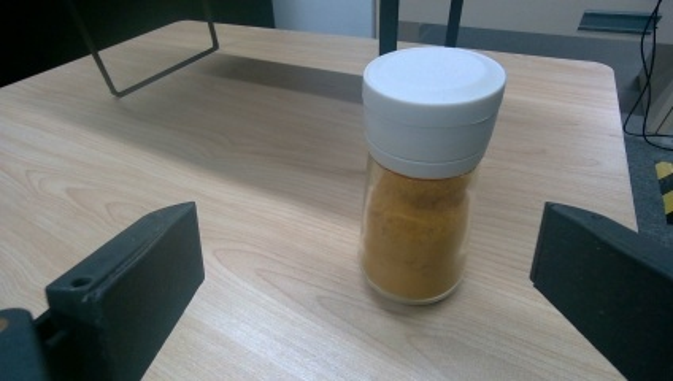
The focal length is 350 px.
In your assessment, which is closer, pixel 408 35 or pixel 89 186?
pixel 89 186

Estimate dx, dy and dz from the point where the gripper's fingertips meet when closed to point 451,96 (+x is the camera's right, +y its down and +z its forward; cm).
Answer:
(4.2, -5.0, 3.8)

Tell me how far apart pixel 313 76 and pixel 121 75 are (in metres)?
0.364

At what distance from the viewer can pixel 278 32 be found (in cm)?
76.7

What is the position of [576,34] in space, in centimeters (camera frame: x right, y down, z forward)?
(103.9, -67.8, 146.8)

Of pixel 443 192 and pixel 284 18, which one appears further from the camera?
pixel 284 18

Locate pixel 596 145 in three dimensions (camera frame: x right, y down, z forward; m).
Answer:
(0.295, -0.053, 0.386)

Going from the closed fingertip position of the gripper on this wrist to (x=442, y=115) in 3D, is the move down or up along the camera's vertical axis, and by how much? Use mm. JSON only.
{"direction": "up", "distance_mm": 41}

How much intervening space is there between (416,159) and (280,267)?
169 millimetres

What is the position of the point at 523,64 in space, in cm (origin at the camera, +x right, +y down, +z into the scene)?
(31.0, -21.1, 56.6)

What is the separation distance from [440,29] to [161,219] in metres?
1.806

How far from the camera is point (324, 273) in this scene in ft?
0.924

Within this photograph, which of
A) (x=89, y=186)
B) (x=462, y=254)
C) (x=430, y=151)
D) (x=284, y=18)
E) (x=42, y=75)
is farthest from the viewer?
(x=284, y=18)

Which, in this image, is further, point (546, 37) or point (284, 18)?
point (284, 18)

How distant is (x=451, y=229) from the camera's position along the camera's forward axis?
208mm

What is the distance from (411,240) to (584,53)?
187.2 centimetres

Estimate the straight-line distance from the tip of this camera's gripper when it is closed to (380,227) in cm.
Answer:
10.8

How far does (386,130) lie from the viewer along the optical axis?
0.165 metres

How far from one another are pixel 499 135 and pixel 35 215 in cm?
52.0

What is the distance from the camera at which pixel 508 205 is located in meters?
0.326

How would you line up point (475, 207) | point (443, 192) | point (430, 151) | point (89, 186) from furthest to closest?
point (89, 186)
point (475, 207)
point (443, 192)
point (430, 151)

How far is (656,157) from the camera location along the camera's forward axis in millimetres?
1487

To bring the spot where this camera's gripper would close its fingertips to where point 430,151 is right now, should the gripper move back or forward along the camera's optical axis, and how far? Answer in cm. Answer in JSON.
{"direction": "forward", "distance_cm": 4.9}

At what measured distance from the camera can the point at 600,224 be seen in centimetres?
7.8

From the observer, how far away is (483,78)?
15.8 centimetres

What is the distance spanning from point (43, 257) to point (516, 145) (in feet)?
1.624

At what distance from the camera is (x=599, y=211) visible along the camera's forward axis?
1.025ft
